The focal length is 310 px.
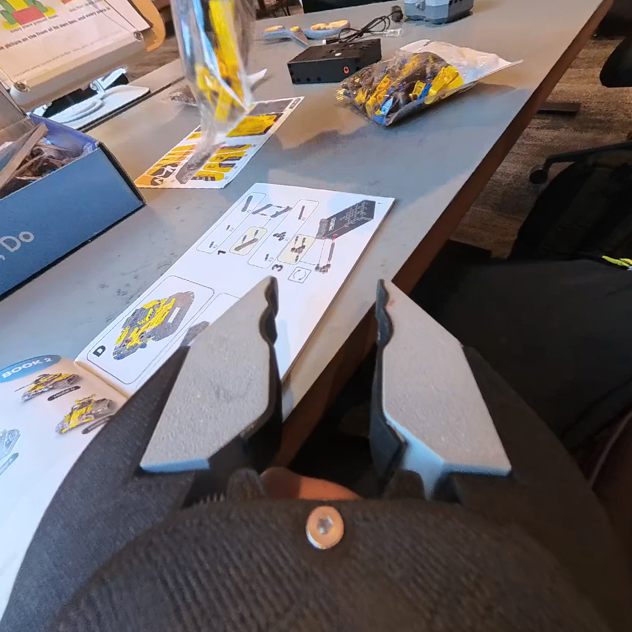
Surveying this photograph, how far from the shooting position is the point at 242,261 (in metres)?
0.212

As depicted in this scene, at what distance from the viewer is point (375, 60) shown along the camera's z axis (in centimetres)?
36.9

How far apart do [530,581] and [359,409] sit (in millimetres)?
136

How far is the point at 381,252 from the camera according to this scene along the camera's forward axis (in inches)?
7.32

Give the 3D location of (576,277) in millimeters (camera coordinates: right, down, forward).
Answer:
(213, -32, 244)

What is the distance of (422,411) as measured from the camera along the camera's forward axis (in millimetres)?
73

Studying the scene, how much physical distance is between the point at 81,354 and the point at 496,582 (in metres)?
0.224

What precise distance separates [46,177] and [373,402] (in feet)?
0.985

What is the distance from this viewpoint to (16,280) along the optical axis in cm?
25.7

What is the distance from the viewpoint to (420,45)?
29.7 cm

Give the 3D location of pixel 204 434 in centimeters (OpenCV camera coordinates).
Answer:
(-2.4, 2.5, 6.9)

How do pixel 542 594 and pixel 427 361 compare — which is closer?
pixel 542 594

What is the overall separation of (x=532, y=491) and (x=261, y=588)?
50 millimetres

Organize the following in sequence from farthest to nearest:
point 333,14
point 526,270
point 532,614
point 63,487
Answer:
1. point 333,14
2. point 526,270
3. point 63,487
4. point 532,614

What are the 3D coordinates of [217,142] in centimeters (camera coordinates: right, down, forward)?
(-10.8, -19.7, 35.0)

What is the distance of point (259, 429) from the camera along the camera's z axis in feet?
0.232

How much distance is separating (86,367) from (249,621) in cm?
19.1

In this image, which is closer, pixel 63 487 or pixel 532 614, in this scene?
pixel 532 614

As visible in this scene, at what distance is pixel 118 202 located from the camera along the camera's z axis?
0.282 metres

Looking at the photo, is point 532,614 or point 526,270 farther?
point 526,270

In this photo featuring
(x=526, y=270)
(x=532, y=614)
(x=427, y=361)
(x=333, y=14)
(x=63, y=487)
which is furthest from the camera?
(x=333, y=14)

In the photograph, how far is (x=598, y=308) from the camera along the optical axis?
21.6 cm

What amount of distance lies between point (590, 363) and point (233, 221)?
270 mm
